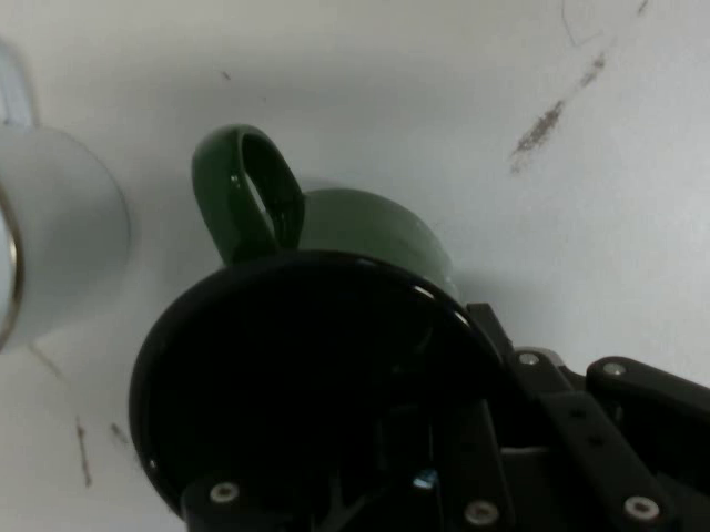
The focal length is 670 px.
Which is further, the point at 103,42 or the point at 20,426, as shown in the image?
the point at 20,426

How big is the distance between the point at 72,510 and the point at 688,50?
0.973 ft

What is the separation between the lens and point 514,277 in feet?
0.815

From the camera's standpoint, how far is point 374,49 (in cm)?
23.9

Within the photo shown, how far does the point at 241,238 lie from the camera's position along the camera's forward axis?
0.489 ft

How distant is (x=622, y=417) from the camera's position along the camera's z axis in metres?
0.142

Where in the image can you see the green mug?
(366,233)

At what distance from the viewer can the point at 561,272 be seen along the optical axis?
0.246m

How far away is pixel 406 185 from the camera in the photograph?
0.246 metres

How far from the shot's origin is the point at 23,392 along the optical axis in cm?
27.9

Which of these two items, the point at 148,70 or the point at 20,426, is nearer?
the point at 148,70

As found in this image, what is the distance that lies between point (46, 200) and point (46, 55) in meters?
0.076

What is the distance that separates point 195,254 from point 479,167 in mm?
113

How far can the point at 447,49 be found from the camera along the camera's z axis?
9.31 inches

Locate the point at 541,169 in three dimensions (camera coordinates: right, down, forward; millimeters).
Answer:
(66, -34, 240)

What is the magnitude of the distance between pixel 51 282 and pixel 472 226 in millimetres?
142

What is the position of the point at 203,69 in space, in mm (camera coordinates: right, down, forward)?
(-56, -72, 247)
